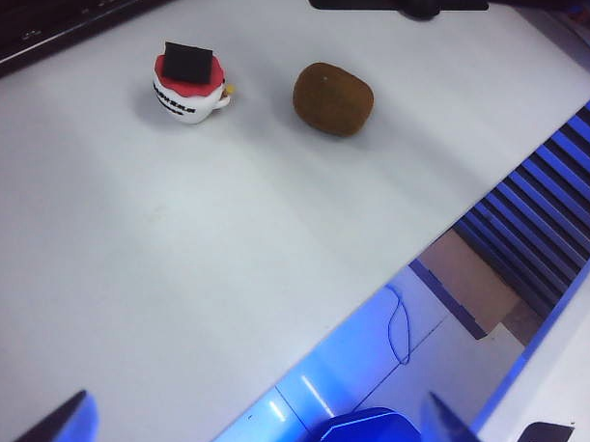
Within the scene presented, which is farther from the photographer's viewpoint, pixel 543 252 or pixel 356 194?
pixel 543 252

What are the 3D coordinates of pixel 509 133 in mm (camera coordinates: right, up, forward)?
(226, 92, 463)

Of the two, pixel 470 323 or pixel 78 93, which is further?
pixel 470 323

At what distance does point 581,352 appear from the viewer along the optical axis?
0.35m

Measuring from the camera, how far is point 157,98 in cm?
37.8

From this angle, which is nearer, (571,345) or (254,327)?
(254,327)

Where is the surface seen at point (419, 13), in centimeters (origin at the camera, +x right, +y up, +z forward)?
(14.6, 24.4, 51.8)

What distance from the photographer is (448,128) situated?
0.45 meters

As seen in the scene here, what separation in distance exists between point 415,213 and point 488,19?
0.34m

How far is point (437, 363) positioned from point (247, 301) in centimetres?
102.2

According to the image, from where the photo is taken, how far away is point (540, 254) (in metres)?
1.13

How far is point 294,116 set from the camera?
40.5 cm

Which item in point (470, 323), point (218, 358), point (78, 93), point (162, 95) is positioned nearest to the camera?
point (218, 358)

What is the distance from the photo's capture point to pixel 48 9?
35.3cm

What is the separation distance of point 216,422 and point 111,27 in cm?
35.1

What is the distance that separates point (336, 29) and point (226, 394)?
389mm

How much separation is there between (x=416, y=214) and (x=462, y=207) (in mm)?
48

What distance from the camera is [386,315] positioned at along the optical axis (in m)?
1.22

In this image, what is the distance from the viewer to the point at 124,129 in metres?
0.35

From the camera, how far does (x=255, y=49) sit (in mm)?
436

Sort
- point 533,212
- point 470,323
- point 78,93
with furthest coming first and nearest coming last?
point 470,323 → point 533,212 → point 78,93

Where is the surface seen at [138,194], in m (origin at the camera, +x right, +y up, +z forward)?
(-0.117, 0.020, 0.330)

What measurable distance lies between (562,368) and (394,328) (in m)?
0.88
